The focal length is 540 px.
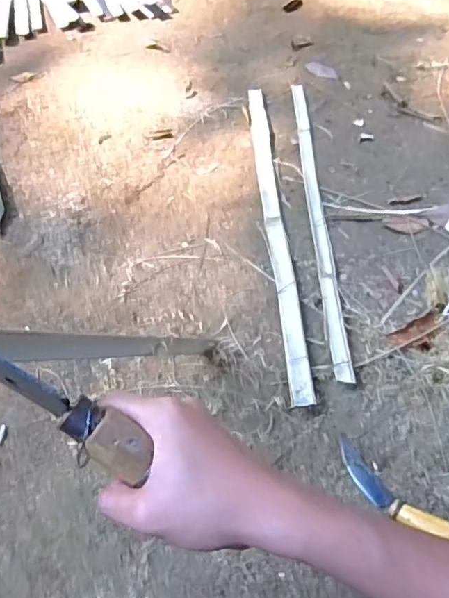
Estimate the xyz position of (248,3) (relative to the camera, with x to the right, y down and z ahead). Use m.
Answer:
(0.082, -1.021, 1.835)

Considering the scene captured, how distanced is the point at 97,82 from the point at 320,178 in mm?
686

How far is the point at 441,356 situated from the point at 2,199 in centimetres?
87.8

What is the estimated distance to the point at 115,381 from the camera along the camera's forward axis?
34.14 inches

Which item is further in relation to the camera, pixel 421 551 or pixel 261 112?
pixel 261 112

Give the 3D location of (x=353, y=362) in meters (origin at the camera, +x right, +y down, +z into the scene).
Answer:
(0.211, 0.104, 0.891)

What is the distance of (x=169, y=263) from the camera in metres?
1.019

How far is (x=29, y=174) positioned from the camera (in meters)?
1.159

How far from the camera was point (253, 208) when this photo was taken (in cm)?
112.3

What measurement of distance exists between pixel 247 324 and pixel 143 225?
12.75 inches

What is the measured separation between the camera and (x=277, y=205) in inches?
43.59

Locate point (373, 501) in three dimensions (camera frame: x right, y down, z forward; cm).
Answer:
(20.8, 28.4, 76.8)

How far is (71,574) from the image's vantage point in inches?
27.49

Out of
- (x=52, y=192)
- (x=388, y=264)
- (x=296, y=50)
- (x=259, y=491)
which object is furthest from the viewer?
(x=296, y=50)

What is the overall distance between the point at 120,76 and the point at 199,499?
138.7 centimetres

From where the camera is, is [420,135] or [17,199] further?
[420,135]

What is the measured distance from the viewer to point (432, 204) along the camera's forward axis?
1140 mm

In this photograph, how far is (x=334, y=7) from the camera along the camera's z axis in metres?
1.836

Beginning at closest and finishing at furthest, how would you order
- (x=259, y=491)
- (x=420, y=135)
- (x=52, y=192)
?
(x=259, y=491) → (x=52, y=192) → (x=420, y=135)

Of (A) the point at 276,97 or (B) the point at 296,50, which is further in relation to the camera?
(B) the point at 296,50

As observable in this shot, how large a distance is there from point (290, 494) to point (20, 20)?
1.778 meters

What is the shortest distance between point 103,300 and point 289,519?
705 millimetres

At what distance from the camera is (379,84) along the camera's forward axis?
4.802ft
